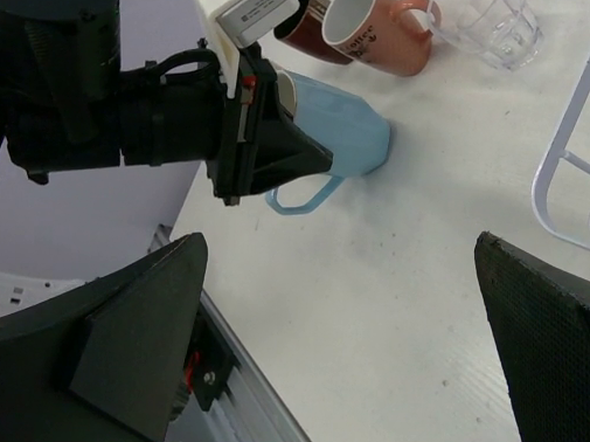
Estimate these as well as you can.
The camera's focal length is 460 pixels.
Relative to the gripper, which way, left or right in the camera view, is the dark cup at x=300, y=32's sideways misalignment? left
To place a caption next to the dark cup at x=300, y=32 inside the gap between the dark cup at x=300, y=32 and the gripper, should it sit to the right or left of the dark cup at x=300, y=32? right
